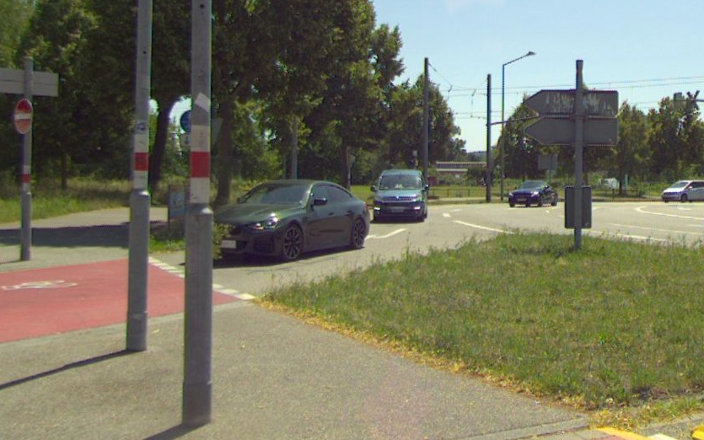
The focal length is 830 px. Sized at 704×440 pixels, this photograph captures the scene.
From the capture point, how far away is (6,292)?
34.3ft

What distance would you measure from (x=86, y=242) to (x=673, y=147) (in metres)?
62.3

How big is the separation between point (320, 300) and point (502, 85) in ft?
171

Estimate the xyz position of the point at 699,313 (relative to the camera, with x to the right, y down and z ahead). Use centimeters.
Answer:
(318, 83, 732)

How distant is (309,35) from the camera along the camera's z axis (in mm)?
22843

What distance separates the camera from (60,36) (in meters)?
35.0

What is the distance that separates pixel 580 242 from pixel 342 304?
6559 mm

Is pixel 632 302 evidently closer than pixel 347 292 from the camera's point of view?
Yes

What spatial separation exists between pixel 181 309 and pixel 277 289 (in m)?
1.37

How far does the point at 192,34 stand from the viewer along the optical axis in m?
22.2

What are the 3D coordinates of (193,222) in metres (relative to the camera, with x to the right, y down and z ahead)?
(-3.96, 0.03, 22.14)

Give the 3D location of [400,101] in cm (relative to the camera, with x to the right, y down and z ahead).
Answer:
(267, -610, 4429)

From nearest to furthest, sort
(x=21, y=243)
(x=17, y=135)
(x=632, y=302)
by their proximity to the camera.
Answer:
1. (x=632, y=302)
2. (x=21, y=243)
3. (x=17, y=135)

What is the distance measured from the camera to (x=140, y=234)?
63.6ft

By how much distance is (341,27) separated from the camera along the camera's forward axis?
24.7 meters

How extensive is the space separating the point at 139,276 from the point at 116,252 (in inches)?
161

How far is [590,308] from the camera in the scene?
7.68 meters

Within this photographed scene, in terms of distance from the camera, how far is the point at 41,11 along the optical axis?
118 feet

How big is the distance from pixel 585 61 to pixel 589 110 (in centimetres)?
87

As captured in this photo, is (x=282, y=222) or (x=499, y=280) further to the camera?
(x=282, y=222)

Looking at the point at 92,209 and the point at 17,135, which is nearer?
the point at 92,209

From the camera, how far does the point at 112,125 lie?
37.3m

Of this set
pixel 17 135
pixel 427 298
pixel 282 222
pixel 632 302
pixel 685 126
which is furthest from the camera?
pixel 685 126
